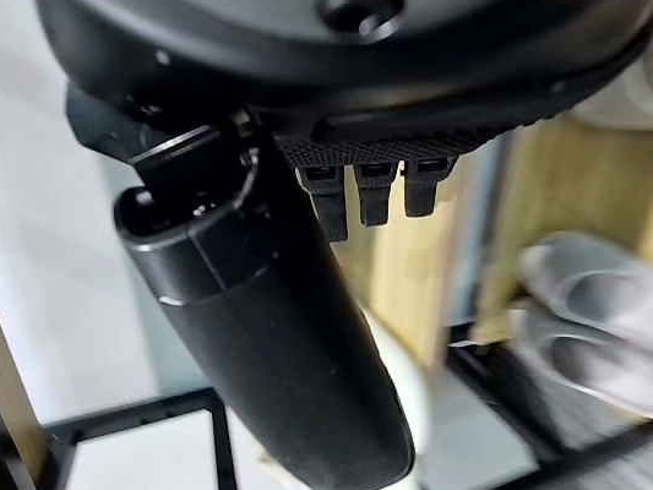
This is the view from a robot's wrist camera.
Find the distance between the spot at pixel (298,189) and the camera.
6.5cm
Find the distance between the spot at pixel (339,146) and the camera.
7.1cm
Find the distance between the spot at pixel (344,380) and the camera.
7.4cm
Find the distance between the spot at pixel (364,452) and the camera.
8.4cm
